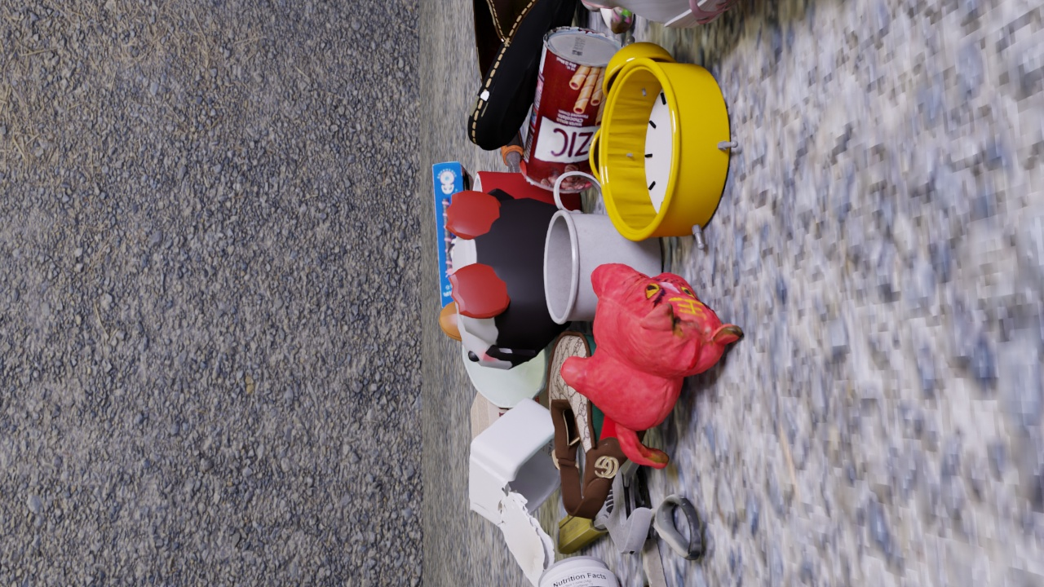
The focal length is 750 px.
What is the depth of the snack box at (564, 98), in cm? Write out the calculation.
Opposite edges: (583, 27), (545, 187)
True size ≈ 14.0 cm
Size in the image = √((583 - 545)² + (187 - 27)²) = 164 px
Distance from the camera = focal length · true size / size in the image = 750 · 14.0 / 164 = 64.0 cm
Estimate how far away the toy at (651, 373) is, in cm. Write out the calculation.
Opposite edges: (711, 308), (625, 455)
True size ≈ 10.4 cm
Size in the image = √((711 - 625)² + (455 - 308)²) = 170 px
Distance from the camera = focal length · true size / size in the image = 750 · 10.4 / 170 = 45.9 cm
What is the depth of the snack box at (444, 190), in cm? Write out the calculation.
Opposite edges: (443, 162), (451, 301)
True size ≈ 15.3 cm
Size in the image = √((451 - 443)² + (301 - 162)²) = 139 px
Distance from the camera = focal length · true size / size in the image = 750 · 15.3 / 139 = 82.6 cm
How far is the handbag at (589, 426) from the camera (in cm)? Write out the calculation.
Opposite edges: (559, 334), (595, 517)
True size ≈ 14.5 cm
Size in the image = √((595 - 559)² + (517 - 334)²) = 187 px
Distance from the camera = focal length · true size / size in the image = 750 · 14.5 / 187 = 58.2 cm
